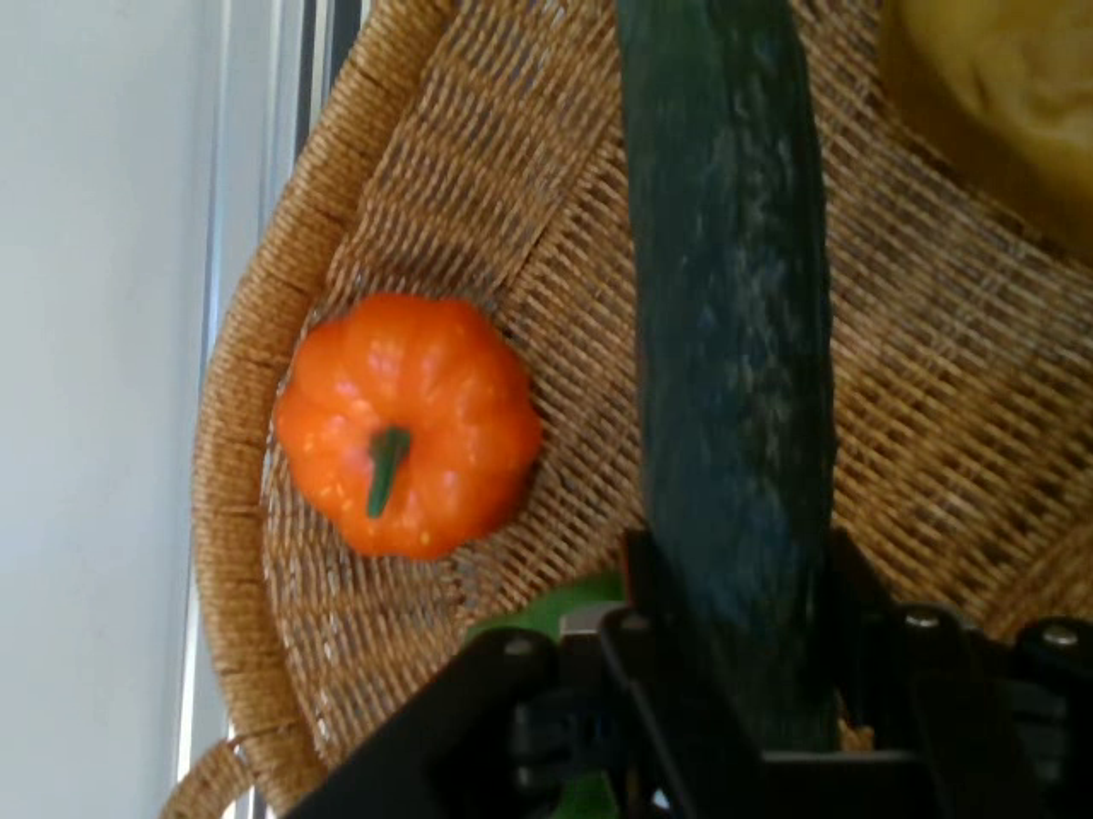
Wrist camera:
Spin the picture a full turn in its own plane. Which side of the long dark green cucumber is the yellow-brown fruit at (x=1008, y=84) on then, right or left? right
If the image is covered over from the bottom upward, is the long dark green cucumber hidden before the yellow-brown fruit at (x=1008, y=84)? yes
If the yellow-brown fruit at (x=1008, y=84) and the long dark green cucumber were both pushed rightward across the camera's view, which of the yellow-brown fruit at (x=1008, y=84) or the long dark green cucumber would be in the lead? the yellow-brown fruit
